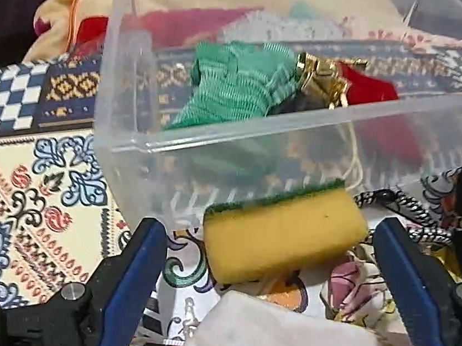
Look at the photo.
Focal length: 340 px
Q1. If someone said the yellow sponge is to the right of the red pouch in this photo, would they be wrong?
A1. yes

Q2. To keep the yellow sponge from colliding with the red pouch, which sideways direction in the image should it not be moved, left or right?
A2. right

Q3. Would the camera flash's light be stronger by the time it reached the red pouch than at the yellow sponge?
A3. no

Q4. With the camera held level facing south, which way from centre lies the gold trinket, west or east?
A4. west

